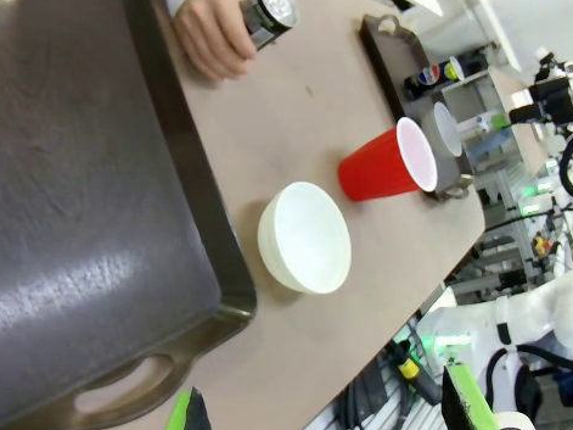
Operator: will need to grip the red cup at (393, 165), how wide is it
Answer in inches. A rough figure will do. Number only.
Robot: 3
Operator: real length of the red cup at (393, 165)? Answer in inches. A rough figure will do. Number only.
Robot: 5
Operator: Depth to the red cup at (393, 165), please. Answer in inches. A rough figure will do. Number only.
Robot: 21
